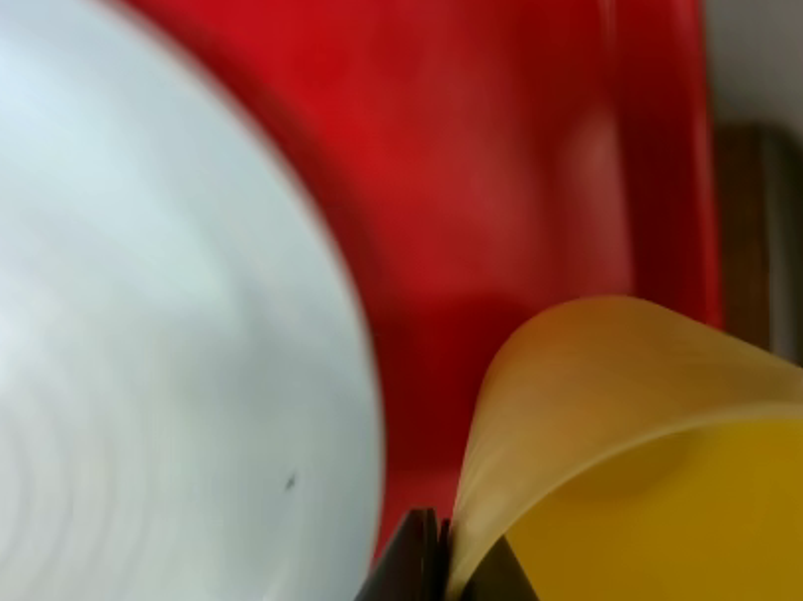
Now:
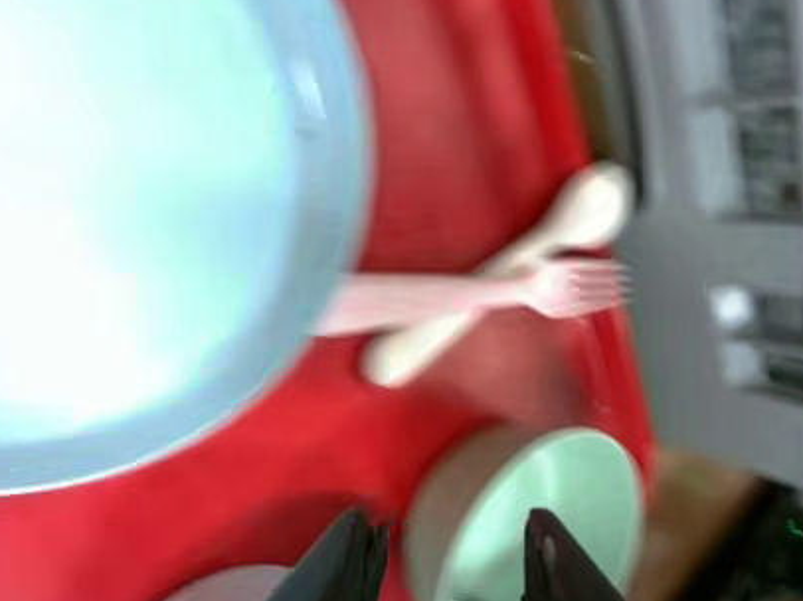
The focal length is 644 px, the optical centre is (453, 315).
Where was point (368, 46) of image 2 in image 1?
[414, 351]
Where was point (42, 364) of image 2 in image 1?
out of view
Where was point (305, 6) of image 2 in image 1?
[305, 317]
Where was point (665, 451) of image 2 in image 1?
out of view
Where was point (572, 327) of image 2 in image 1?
out of view
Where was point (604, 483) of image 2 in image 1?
out of view
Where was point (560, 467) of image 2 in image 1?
out of view
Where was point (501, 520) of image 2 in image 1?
out of view
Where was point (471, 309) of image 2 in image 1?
out of view
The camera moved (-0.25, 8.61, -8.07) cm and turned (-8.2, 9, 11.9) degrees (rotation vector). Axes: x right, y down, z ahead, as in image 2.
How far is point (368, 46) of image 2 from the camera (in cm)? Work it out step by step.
Match in image 1: (414, 351)
Lens distortion: small
Corrected for the turn = (414, 351) rotated by (8.2, -9, -11.9) degrees = (310, 277)
Shift in y = 277 - 46 = 231 px
Pixels from centre = 277 - 315 = -38 px
Depth = (focal length * move down - pixels from centre * move ahead) / shift = (644 * 8.61 - (-38) * (-8.07)) / 231 = (5544.84 - 306.66) / 231 = 5238.18 / 231 = 22.7 cm
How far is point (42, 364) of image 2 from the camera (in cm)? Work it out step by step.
Match in image 1: out of view, so can't triangulate
Estimated depth ≈ 18.1 cm
